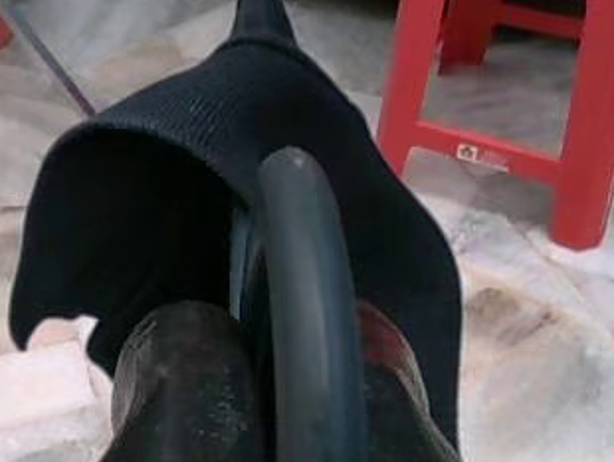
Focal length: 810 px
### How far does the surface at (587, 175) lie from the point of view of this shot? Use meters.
1.132 meters.

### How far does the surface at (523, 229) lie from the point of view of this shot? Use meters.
1.205 meters.

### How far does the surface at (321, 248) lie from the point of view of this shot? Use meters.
0.063 meters.

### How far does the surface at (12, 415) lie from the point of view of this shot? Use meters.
1.001 meters.

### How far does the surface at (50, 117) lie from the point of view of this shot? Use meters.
1.410 meters.

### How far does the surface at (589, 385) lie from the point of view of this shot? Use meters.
1.019 meters.

